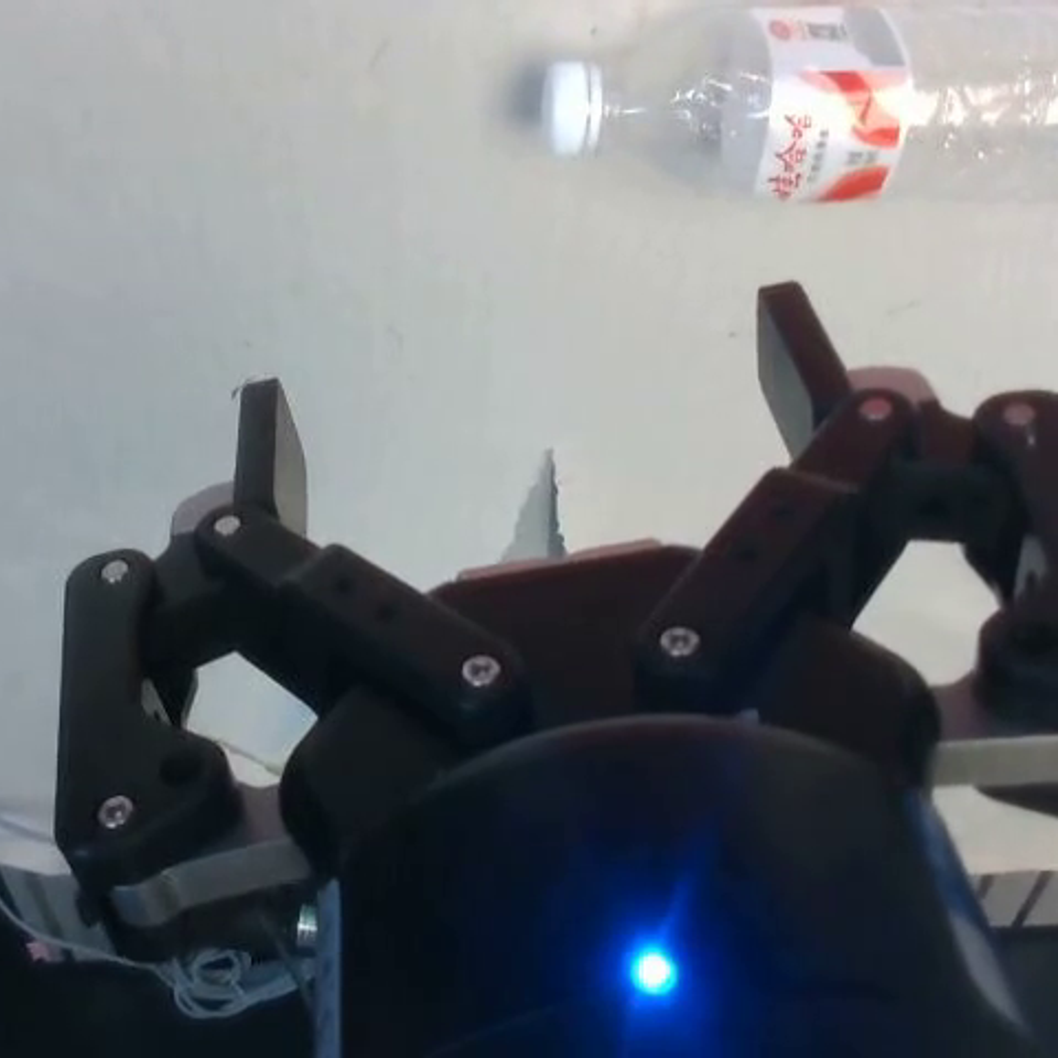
Input: Someone told to hand over the left one of the white cap @ column 569, row 82 and the bottle @ column 785, row 104, as seen in this photo, gives the white cap @ column 569, row 82. Was that wrong?
(A) no
(B) yes
Output: A
Input: Coming at the bottle @ column 785, row 104 from the same side as the white cap @ column 569, row 82: is that the left or right in the camera image?
(A) right
(B) left
Output: B
